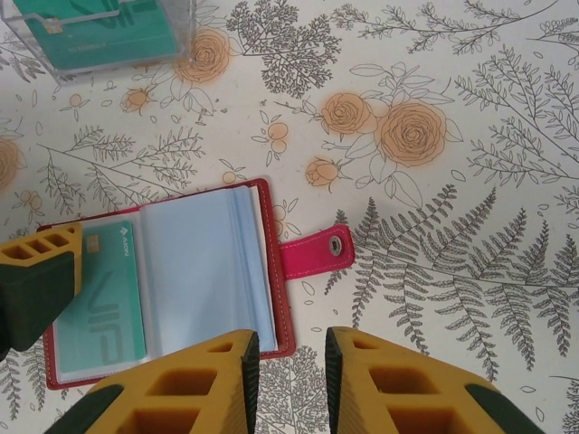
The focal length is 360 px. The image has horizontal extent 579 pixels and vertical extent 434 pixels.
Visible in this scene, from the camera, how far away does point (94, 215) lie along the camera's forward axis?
238 mm

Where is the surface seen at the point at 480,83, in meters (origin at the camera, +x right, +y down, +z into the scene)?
(0.111, -0.077, 0.206)

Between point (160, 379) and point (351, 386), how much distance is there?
0.04m

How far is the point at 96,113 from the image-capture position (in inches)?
9.81

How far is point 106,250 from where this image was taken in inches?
8.80

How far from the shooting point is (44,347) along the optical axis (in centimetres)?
22.7

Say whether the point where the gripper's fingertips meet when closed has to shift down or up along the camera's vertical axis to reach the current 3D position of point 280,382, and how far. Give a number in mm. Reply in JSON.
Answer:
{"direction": "down", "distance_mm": 61}

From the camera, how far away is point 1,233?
0.25 m

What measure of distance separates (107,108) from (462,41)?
236mm

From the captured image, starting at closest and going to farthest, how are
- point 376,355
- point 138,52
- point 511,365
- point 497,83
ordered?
point 376,355
point 511,365
point 497,83
point 138,52

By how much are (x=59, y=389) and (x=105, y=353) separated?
44mm

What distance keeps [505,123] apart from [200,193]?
7.23 inches

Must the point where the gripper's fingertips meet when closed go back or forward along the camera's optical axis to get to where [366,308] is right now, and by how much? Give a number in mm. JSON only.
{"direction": "forward", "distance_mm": 106}

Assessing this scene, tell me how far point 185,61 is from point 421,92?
15.6 cm

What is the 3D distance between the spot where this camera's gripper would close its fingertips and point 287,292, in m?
0.12

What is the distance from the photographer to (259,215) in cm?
21.2

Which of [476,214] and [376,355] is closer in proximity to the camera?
[376,355]

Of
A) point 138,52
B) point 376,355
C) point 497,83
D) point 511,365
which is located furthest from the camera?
point 138,52

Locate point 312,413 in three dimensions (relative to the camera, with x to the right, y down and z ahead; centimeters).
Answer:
(1.2, 11.0, 19.7)

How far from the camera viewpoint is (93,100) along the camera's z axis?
0.25 m

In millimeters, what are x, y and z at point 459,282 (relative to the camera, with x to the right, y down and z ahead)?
(92, 36, 193)

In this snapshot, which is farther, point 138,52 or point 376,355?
point 138,52

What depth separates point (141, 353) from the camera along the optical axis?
8.27 inches

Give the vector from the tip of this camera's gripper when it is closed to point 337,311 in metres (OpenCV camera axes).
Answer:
(0.026, 0.020, 0.109)

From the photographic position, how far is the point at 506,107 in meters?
0.20

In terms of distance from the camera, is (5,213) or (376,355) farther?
(5,213)
